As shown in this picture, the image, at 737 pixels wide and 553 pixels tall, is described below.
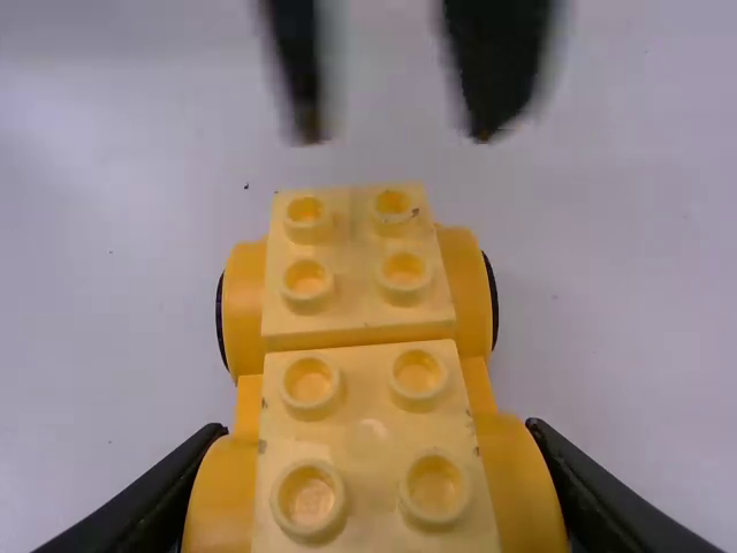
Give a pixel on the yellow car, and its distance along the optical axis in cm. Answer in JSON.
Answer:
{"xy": [365, 442], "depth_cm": 6.3}

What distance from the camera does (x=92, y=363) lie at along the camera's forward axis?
121mm

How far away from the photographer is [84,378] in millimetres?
118

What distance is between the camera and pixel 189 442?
0.256 feet

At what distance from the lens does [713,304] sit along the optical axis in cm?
12.3

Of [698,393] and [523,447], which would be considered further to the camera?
[698,393]

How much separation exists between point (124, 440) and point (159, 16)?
25.3 centimetres

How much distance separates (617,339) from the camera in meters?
0.12

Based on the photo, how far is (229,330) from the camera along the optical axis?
8.6 centimetres

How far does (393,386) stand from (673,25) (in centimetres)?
25.8

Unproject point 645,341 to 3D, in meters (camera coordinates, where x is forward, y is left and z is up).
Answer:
(0.117, -0.072, -0.016)

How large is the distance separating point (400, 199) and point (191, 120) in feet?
0.46

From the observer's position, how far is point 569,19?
233 millimetres

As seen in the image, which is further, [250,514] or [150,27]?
[150,27]

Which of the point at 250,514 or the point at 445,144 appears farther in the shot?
the point at 445,144

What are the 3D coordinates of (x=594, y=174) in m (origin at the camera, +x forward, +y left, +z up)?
(0.157, -0.079, 0.038)

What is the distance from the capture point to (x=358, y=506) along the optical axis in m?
0.06

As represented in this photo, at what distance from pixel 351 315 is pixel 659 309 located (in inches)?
3.76
